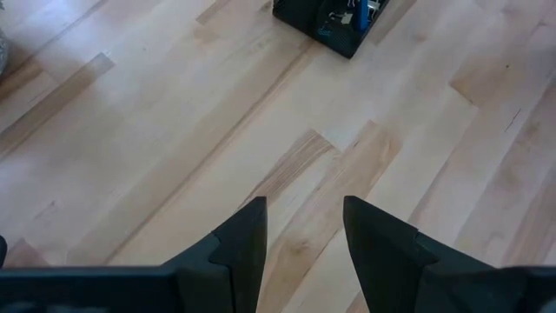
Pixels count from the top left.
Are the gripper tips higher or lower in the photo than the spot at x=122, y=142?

lower

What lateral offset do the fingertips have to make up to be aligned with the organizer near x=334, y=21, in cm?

right 5.0 centimeters

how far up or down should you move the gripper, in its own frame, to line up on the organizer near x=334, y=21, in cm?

up 9.4 centimeters

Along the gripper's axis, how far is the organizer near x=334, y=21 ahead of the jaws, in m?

0.251 meters

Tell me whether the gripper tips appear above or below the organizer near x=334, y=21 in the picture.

below

